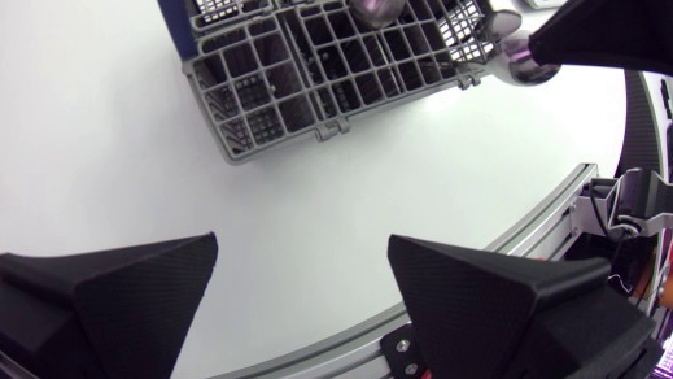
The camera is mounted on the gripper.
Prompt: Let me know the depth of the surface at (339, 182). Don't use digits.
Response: Twenty-eight centimetres

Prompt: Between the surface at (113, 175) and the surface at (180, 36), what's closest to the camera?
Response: The surface at (180, 36)

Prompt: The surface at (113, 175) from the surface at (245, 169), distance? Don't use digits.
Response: Fourteen centimetres

